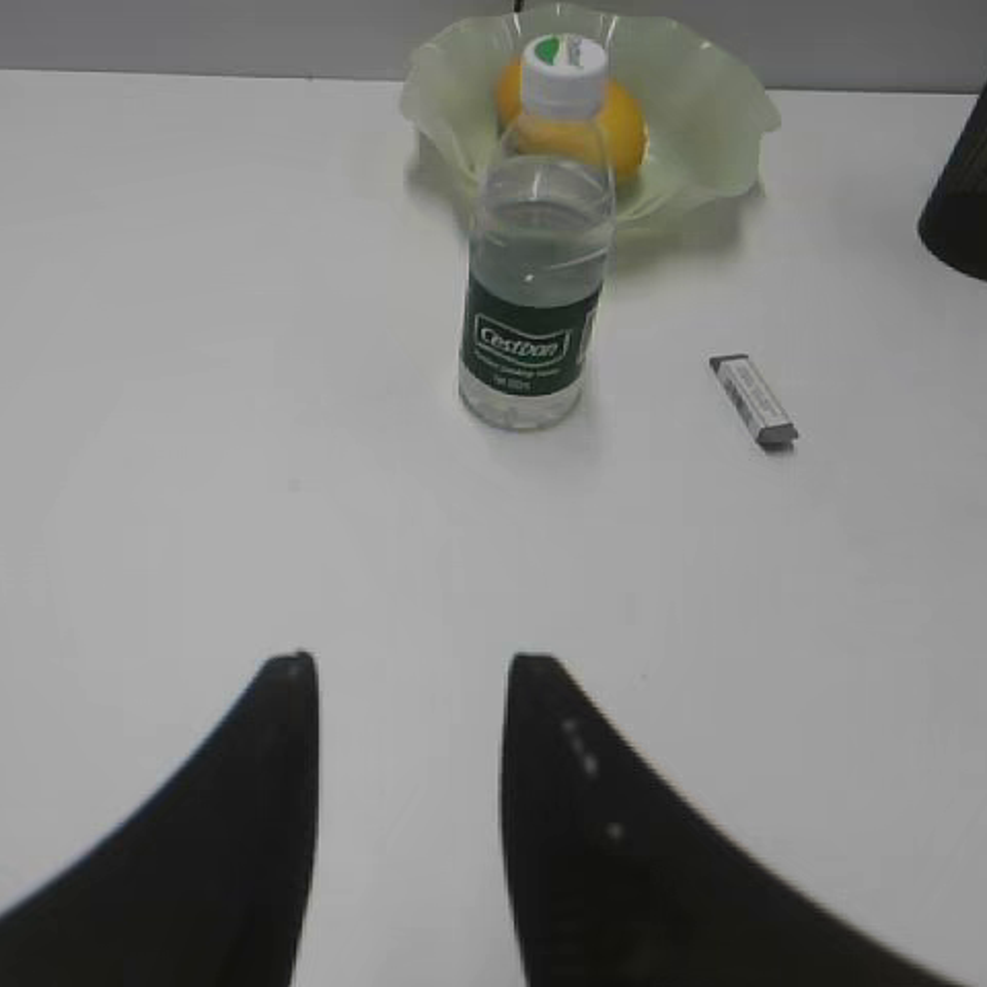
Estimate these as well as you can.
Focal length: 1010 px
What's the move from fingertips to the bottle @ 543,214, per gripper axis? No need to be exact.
6 centimetres right, 2 centimetres up, 30 centimetres forward.
